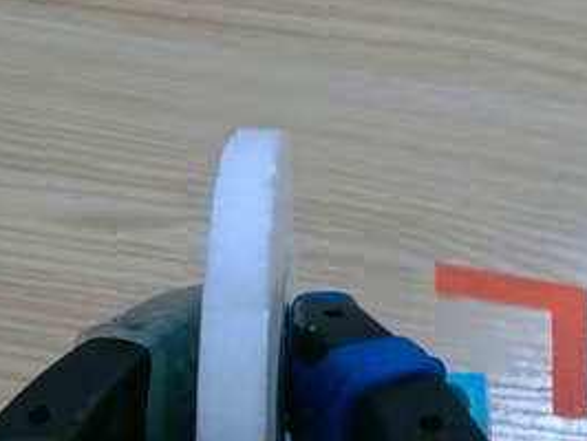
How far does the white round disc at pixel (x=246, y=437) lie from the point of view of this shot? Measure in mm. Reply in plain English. 92 mm from the camera.
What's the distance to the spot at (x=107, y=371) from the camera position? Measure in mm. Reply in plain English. The spot at (x=107, y=371) sits about 98 mm away.
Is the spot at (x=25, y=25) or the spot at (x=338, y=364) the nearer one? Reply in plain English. It's the spot at (x=338, y=364).
